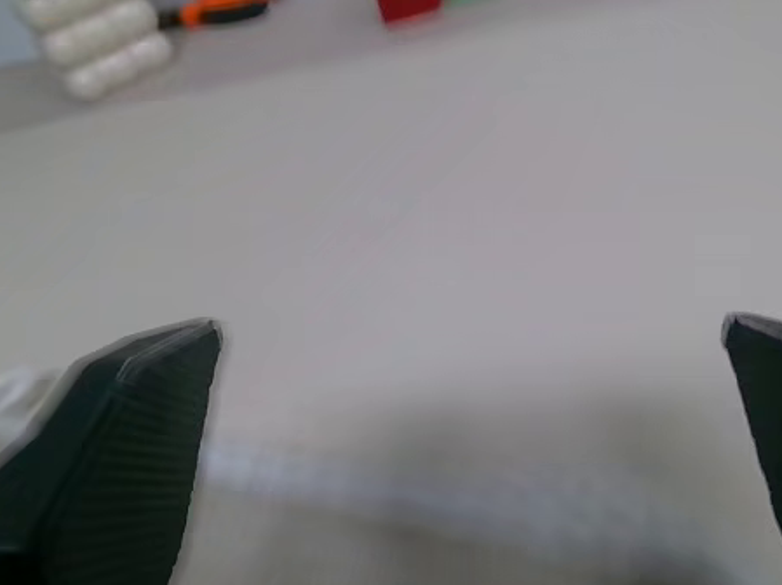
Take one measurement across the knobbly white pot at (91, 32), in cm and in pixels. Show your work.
Real size ≈ 8.3 cm
Edge pixels: (46, 55), (149, 4)
Size in pixels = √((149 - 46)² + (55 - 4)²) = 115 px
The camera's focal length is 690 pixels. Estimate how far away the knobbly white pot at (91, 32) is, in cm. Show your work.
Depth = focal length × real size / size in pixels = 690 × 8.3 / 115 = 49.8 cm
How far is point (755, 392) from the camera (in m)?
0.09
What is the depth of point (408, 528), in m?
0.16
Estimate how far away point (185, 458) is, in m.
0.09
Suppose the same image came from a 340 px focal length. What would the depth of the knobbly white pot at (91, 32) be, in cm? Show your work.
Depth = focal length × real size / size in pixels = 340 × 8.3 / 115 = 24.5 cm
